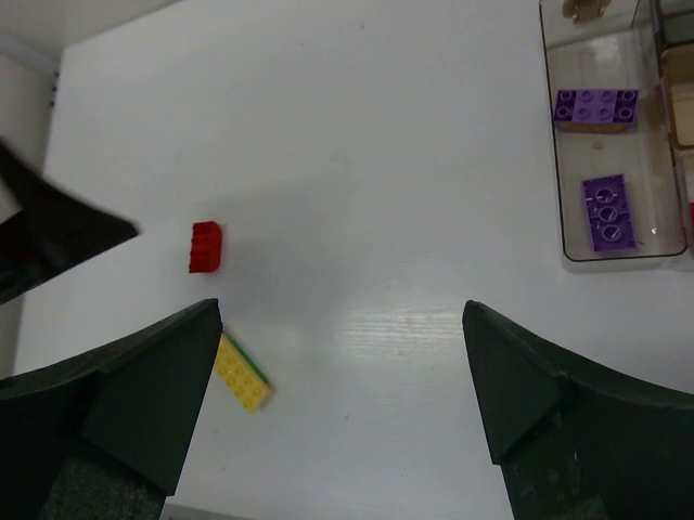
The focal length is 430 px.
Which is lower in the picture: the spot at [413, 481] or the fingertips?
the spot at [413, 481]

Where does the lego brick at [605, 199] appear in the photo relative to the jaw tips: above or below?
above

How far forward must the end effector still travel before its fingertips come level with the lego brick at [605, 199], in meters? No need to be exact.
0.18

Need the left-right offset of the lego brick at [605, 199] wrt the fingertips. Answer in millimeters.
right 212

